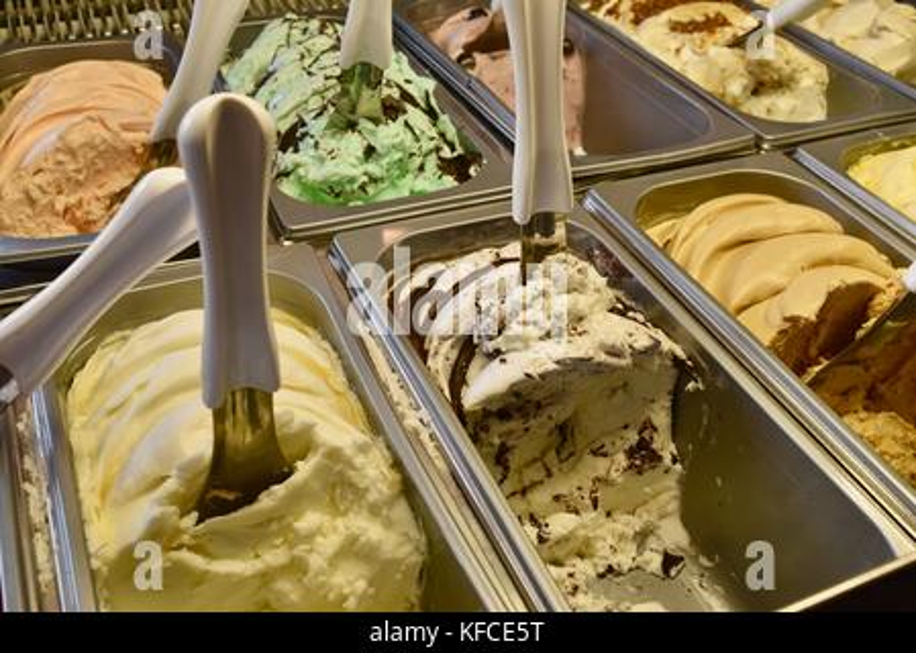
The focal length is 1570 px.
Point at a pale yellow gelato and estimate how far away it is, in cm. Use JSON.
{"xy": [251, 543], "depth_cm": 69.4}
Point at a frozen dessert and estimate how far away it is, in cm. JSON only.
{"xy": [560, 411], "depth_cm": 79.3}
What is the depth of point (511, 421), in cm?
78.6
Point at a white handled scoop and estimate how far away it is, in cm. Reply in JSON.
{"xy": [235, 294], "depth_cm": 64.4}
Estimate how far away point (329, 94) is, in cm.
100.4
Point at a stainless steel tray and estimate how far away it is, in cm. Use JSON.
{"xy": [710, 437], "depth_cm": 81.7}
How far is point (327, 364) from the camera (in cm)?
77.8
